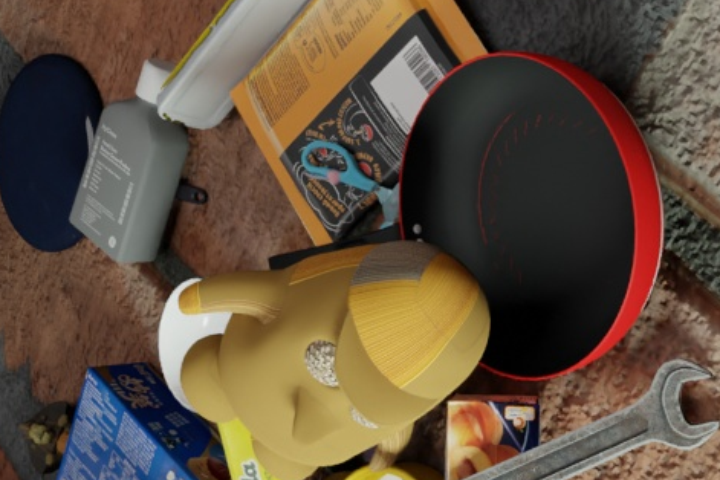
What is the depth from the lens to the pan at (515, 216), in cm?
96.5
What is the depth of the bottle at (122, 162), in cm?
125.0
